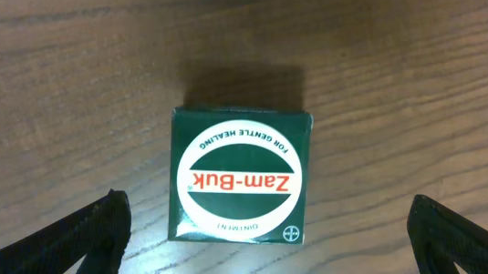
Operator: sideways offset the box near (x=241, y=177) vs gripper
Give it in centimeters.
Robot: 1.2 to the left
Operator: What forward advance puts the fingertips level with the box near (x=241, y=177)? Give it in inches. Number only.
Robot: 1.4
